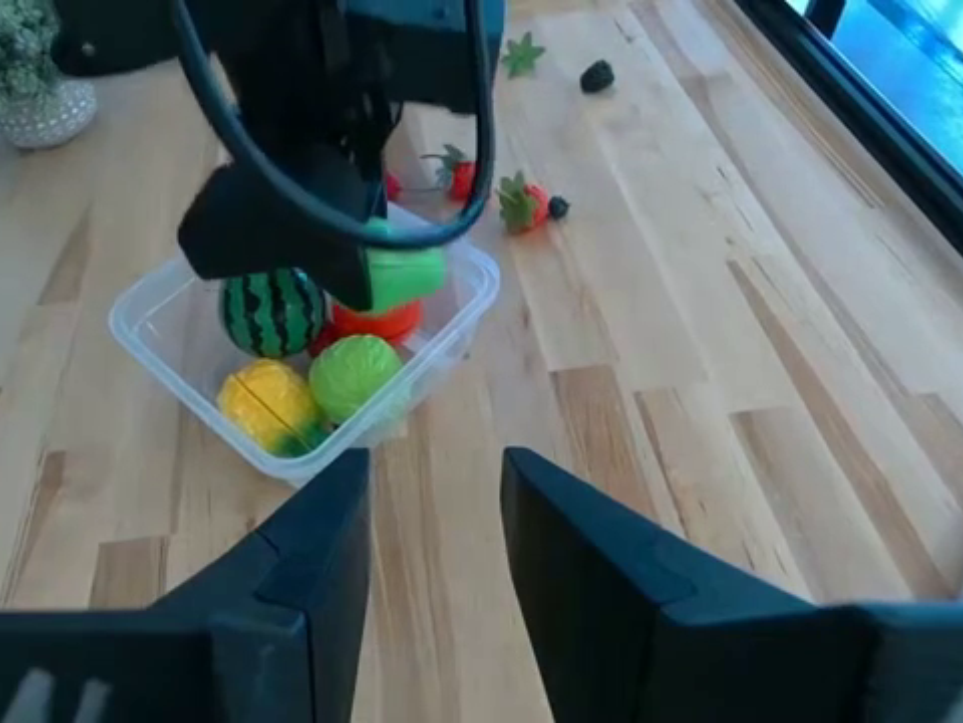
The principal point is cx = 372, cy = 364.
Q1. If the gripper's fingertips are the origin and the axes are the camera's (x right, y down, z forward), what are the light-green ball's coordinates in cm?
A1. -2.7, -1.5, 24.6

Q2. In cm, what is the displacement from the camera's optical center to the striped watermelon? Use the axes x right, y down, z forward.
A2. -6.5, -3.3, 37.4

